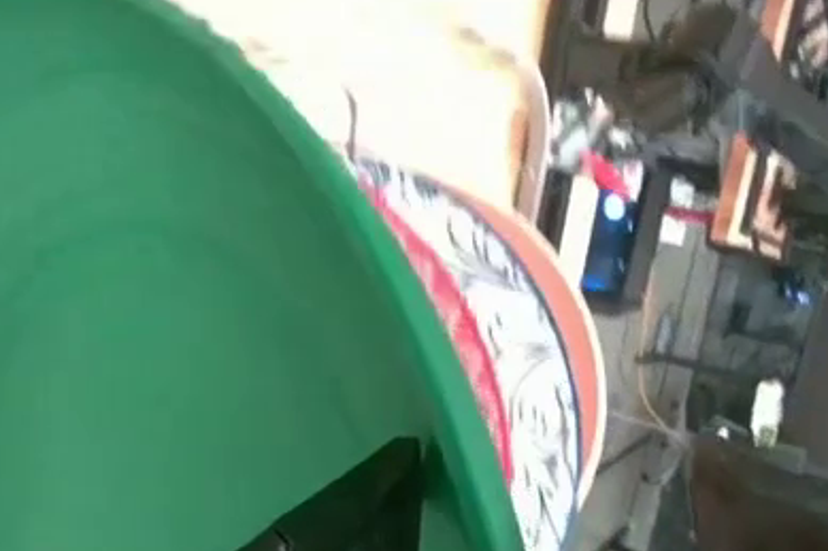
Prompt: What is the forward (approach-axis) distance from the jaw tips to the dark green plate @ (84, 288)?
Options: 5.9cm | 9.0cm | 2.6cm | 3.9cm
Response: 5.9cm

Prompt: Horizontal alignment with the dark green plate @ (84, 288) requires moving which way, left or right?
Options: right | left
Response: left

